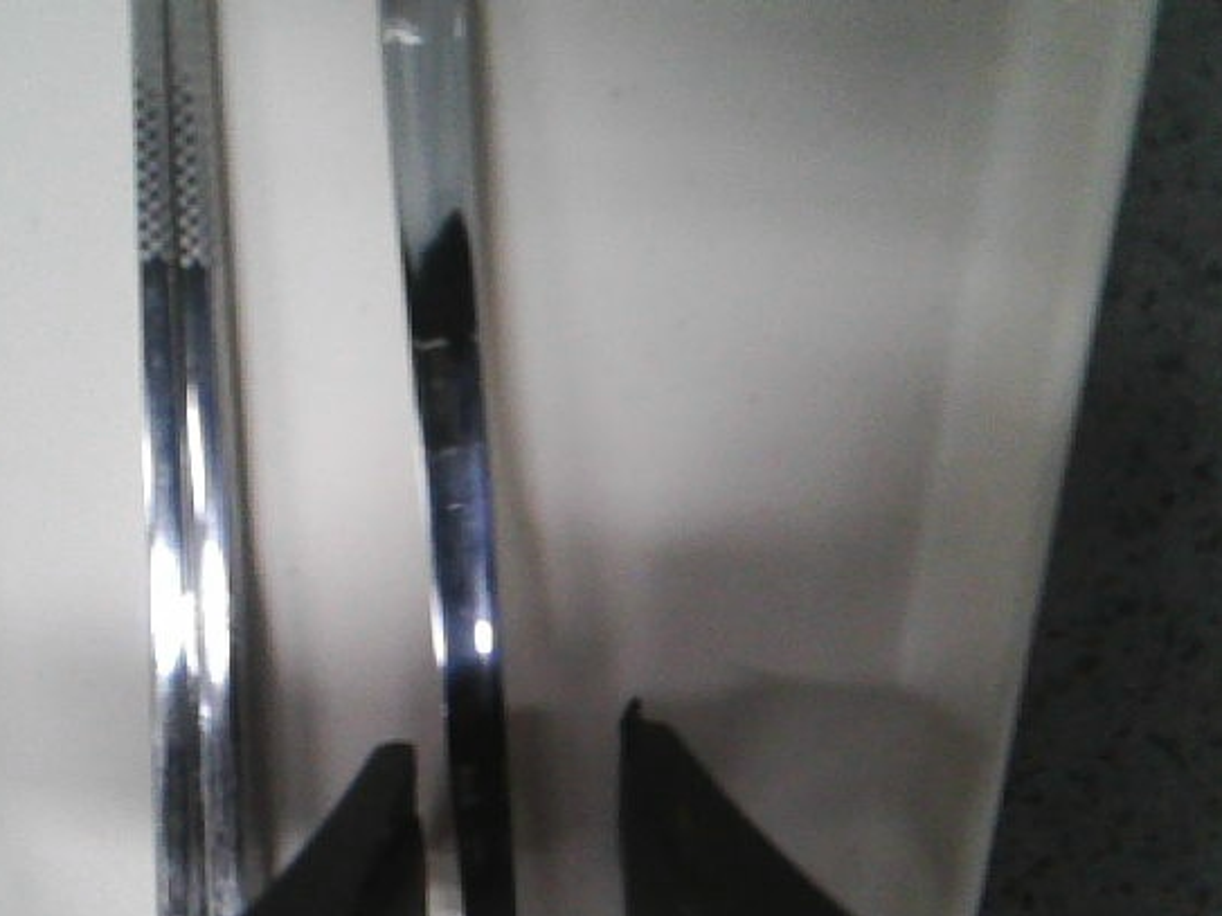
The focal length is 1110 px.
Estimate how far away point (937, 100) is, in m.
0.110
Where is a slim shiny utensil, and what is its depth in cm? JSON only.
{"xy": [187, 372], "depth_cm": 12.1}
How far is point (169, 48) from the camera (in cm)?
11.6
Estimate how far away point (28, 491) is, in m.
0.127
